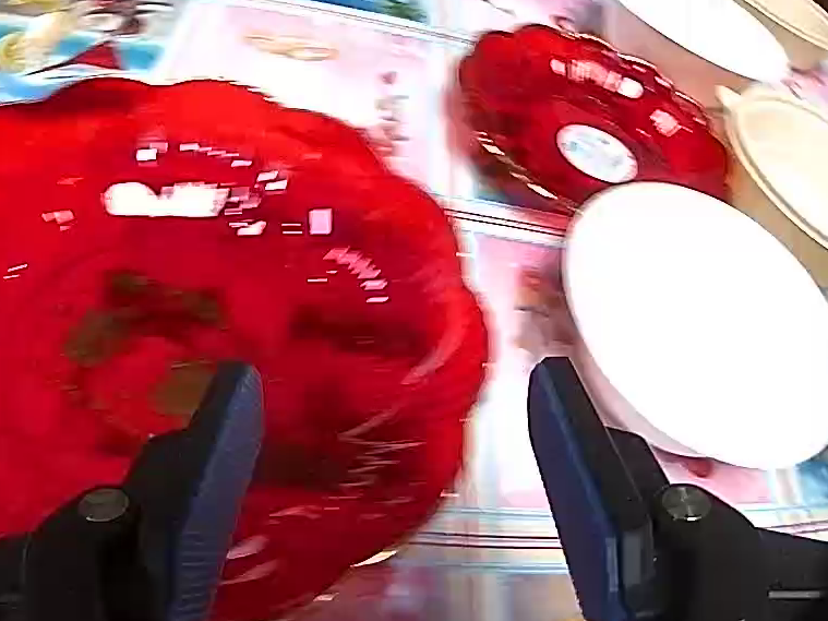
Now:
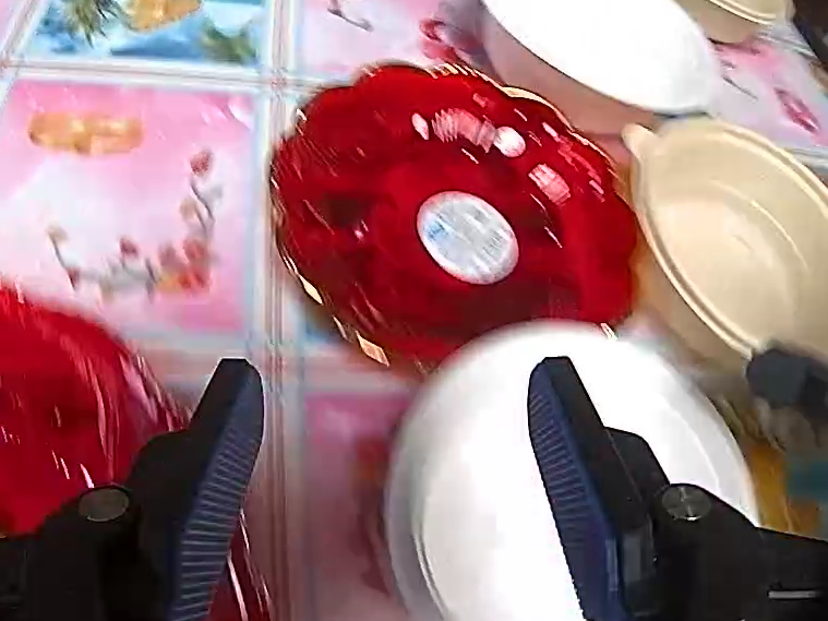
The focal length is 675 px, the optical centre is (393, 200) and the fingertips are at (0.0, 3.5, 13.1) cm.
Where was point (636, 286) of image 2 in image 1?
[733, 191]
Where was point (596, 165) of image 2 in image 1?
[697, 111]
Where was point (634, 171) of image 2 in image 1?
[727, 118]
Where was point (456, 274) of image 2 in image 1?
[589, 174]
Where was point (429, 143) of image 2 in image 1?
[566, 83]
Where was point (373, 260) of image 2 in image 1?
[527, 155]
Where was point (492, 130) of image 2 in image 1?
[616, 78]
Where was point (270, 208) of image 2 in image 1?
[445, 113]
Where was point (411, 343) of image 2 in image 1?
[569, 195]
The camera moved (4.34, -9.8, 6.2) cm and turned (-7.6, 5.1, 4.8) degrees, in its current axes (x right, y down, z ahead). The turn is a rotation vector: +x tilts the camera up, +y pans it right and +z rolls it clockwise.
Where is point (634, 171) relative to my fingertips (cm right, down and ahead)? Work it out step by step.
In image 1: (727, 118)
Lens distortion: too large to triangulate
Depth ~ 29.3 cm
Right of the camera ~ 11.0 cm
Down from the camera ~ -1.3 cm
Offset = (right, down, depth) - fingertips = (11.0, -1.3, 29.3) - (0.0, 3.5, 13.1) = (11.0, -4.8, 16.2) cm
Between the fingers? no
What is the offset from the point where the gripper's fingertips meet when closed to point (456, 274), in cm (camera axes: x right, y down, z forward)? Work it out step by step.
In image 1: (589, 174)
Lens distortion: small
Corrected for the turn = (589, 174) rotated by (7.6, -5.1, -4.8) degrees = (521, 71)
Shift in y = 71 - 274 = -203 px
Pixels from centre = 71 - 200 = -129 px
Depth = (focal length * move down - pixels from centre * move ahead) / shift = (675 * (-9.8) - (-129) * 6.2) / (-203) = (-6615 - (-799.8)) / (-203) = -5815.2 / (-203) = 28.6 cm
Right of the camera = (x - centre x) * depth / focal length = (456 - 393) * 28.6 / 675 = 2.7 cm
Down from the camera = (y - centre y) * depth / focal length = (274 - 200) * 28.6 / 675 = 3.1 cm
Offset = (right, down, depth) - fingertips = (2.7, 3.1, 28.6) - (0.0, 3.5, 13.1) = (2.7, -0.4, 15.5) cm
Between the fingers? no
